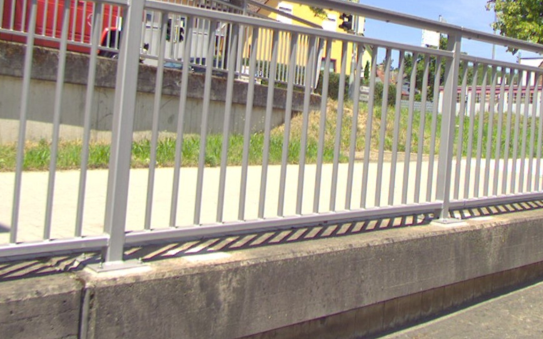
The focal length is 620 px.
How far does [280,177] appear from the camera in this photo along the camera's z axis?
6.35 m

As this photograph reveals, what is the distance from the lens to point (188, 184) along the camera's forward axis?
223 inches

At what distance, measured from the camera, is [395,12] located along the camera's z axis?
3697mm

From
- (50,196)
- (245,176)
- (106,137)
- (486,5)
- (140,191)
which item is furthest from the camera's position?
(486,5)

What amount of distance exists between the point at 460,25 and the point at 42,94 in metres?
4.71

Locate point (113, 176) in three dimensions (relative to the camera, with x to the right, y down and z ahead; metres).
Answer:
(-1.51, 0.05, 5.93)

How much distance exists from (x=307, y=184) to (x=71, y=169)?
2338 millimetres

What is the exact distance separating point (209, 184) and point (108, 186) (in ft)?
3.02

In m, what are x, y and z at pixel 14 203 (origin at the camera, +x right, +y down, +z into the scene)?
(-1.78, 0.22, 4.31)

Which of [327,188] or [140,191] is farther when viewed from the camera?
[327,188]

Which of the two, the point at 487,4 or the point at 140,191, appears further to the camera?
the point at 487,4

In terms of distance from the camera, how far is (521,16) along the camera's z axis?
21811 mm

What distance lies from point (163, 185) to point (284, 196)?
1.11m

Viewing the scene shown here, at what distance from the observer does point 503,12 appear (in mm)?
21908

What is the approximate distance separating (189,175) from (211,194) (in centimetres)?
112

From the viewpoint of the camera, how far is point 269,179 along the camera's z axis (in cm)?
633

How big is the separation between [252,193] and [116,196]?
1168 millimetres

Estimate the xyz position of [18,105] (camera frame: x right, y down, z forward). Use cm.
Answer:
(-274, -67, 666)

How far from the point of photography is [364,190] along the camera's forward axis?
19.3ft

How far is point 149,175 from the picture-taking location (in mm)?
6109

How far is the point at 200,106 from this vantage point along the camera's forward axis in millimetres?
8947

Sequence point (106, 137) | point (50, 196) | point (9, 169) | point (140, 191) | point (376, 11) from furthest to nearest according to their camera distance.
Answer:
point (106, 137), point (9, 169), point (140, 191), point (50, 196), point (376, 11)
